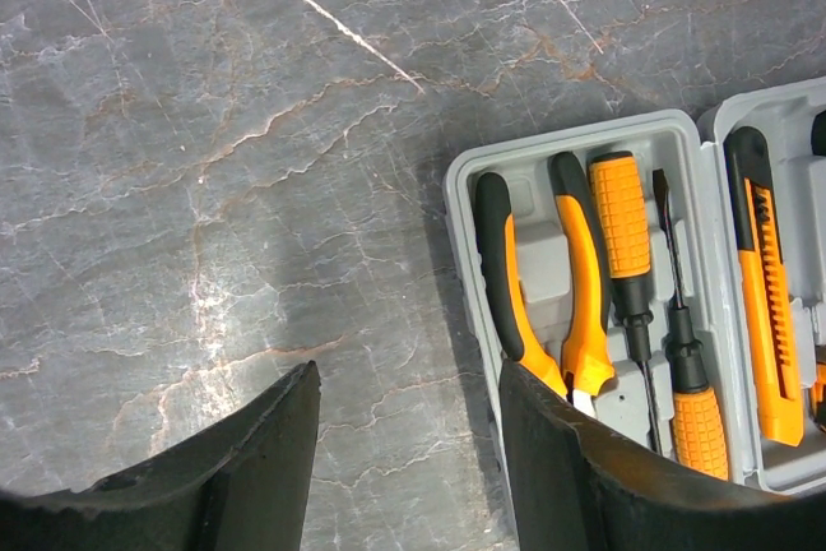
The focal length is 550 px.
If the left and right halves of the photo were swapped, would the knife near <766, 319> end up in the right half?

no

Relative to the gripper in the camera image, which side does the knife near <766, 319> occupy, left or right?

right

